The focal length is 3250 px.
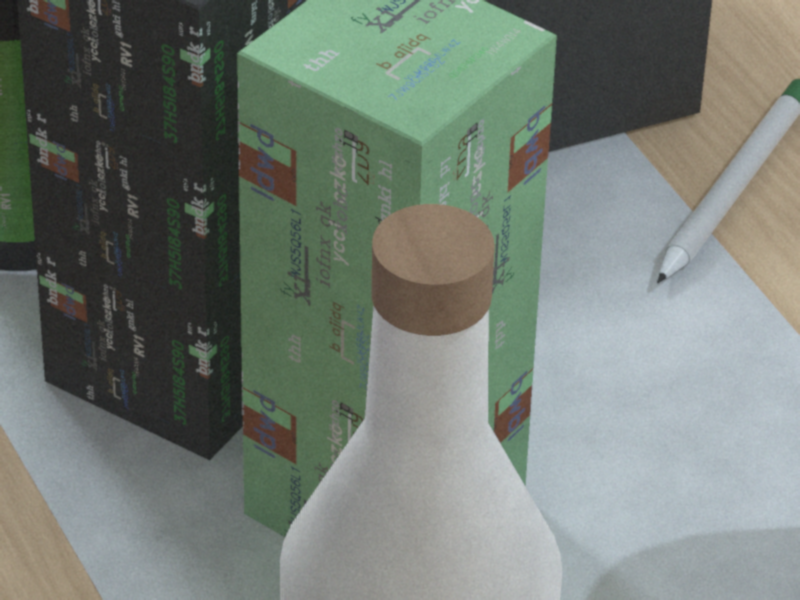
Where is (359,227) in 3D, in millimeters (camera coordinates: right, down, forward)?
(-13, -23, 1014)

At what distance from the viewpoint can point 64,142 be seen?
1.103m

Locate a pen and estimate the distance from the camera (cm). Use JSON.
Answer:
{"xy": [732, 181], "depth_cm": 126.9}

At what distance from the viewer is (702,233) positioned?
4.095 feet

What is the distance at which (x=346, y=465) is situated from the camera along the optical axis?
0.845 metres

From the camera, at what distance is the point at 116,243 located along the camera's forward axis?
1119mm

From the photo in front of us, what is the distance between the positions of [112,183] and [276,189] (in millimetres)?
92

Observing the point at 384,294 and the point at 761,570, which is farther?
the point at 761,570

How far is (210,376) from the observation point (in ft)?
3.727

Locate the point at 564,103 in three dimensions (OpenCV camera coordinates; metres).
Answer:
(0.065, -0.077, 1.281)

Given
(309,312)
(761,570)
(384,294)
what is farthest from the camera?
(761,570)

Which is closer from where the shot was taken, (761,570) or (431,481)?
(431,481)

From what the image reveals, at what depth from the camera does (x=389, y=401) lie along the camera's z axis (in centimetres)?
81.7

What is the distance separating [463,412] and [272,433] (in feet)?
0.964

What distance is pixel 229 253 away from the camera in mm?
1112

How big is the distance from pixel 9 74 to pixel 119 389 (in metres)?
0.120

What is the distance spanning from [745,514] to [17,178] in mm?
296

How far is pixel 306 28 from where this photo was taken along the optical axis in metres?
1.014
